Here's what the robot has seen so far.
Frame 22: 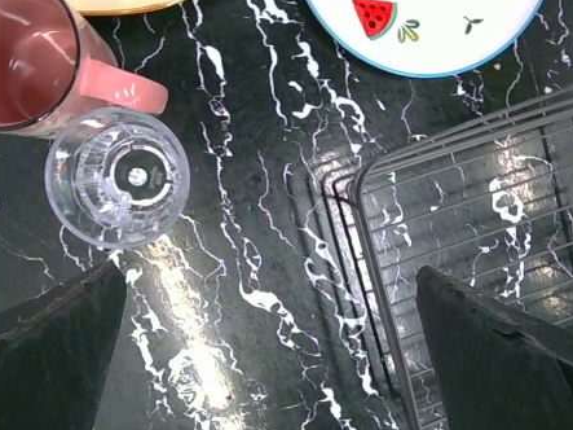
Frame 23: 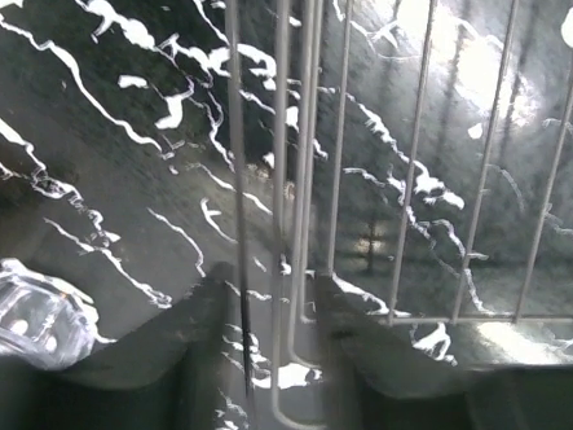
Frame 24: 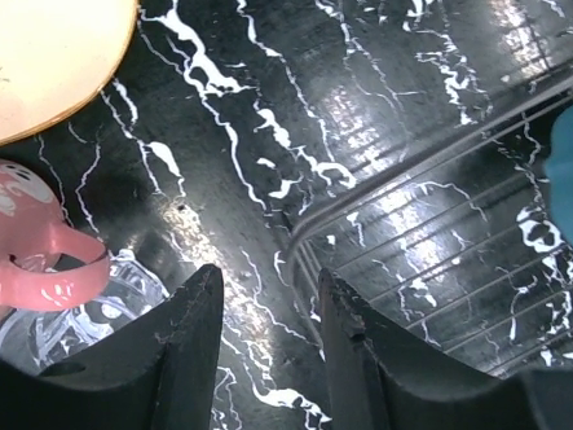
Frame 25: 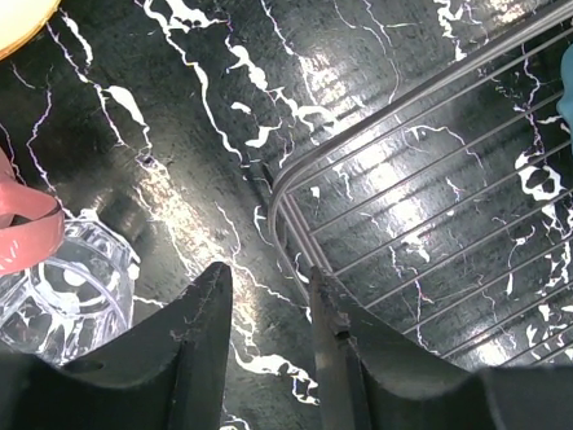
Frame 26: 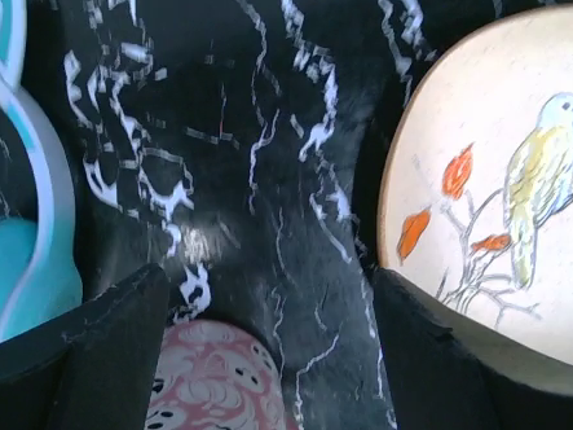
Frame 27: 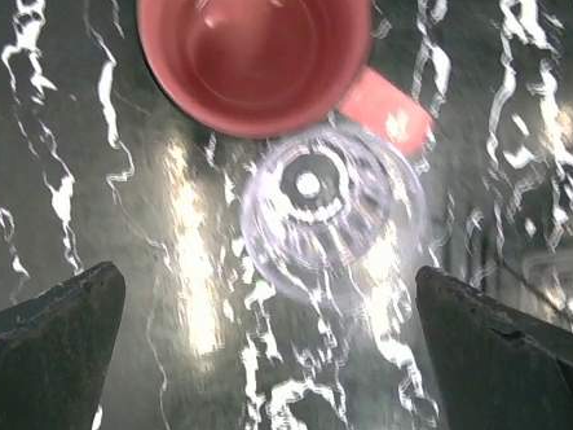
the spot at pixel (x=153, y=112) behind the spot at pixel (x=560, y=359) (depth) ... 8.5 inches.
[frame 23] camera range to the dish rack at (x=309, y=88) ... 8.4 inches.
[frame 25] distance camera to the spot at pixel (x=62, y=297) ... 11.9 inches.
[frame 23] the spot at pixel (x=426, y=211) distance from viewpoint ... 9.4 inches.
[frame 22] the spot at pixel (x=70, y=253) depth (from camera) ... 15.0 inches.
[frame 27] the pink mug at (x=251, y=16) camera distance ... 11.1 inches.
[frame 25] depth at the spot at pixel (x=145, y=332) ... 3.6 inches.
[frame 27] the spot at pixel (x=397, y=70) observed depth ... 11.9 inches.
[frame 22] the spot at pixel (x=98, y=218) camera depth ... 13.4 inches.
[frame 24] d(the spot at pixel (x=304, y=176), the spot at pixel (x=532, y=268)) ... 7.1 inches.
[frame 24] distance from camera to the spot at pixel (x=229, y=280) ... 13.4 inches.
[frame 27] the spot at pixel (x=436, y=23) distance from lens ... 11.6 inches.
